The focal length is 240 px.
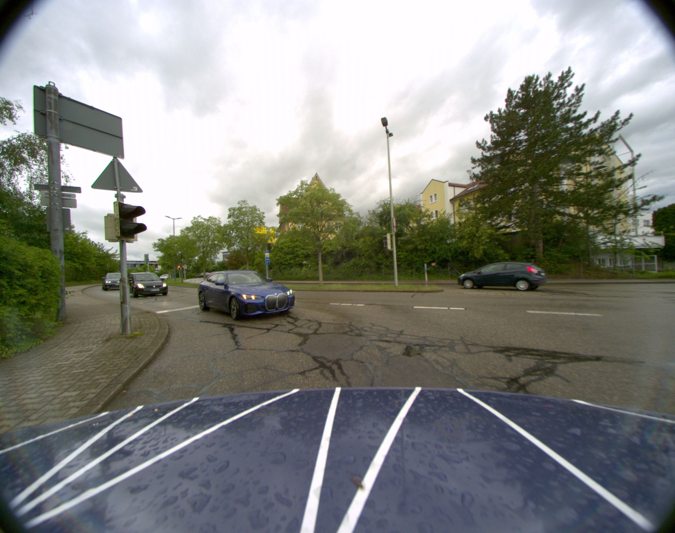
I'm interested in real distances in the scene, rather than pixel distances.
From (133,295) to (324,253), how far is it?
62.1 ft

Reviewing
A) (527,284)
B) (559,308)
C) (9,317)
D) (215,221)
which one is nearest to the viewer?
(9,317)

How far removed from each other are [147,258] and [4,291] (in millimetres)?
78015

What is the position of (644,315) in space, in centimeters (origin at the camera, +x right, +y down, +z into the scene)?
(713, 108, 553)

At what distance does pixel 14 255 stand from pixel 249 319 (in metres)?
4.60

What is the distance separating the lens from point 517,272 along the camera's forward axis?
449 inches

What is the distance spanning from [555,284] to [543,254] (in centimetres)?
1122

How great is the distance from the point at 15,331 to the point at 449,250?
2318 cm

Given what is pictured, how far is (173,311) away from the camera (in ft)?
31.6

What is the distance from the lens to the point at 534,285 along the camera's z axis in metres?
10.8

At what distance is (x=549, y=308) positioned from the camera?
21.5 ft

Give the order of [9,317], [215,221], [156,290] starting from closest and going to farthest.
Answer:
[9,317], [156,290], [215,221]

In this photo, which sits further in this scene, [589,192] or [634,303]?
[589,192]

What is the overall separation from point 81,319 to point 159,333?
15.1 ft

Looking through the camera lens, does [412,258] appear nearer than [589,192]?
No

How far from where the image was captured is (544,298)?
8216mm

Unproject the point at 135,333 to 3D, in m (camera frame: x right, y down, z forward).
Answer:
(-5.09, 1.60, 5.93)

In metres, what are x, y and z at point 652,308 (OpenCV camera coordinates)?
(8.19, 1.03, 6.20)

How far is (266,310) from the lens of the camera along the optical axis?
658 centimetres

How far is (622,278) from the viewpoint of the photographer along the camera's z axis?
50.9 feet

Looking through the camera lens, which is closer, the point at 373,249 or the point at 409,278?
the point at 409,278

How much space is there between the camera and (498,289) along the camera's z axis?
1167cm

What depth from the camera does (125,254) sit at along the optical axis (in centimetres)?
4794
